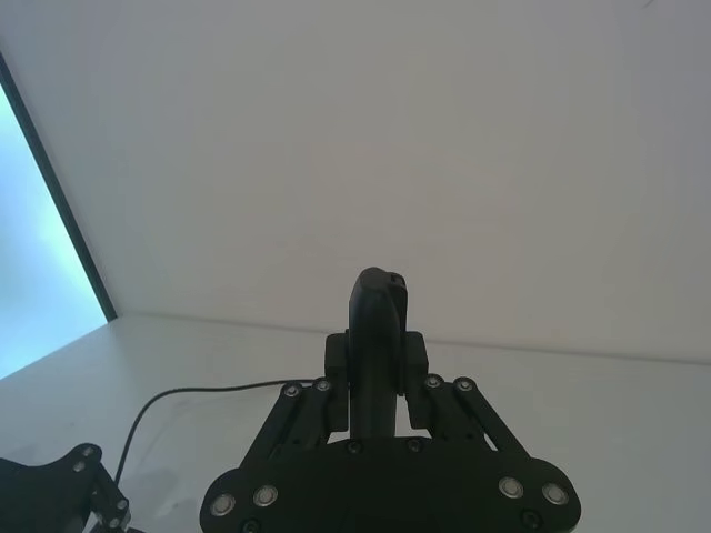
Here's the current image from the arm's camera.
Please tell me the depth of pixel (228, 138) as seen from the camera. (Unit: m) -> 0.62 m from the camera.
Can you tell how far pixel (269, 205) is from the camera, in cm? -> Pixel (269, 205) sits about 64 cm away.
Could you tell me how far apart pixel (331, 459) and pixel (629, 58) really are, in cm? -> Roughly 46 cm.
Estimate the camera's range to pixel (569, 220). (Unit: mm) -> Its depth is about 479 mm.
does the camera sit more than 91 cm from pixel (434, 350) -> No.
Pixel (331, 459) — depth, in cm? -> Looks like 11 cm.
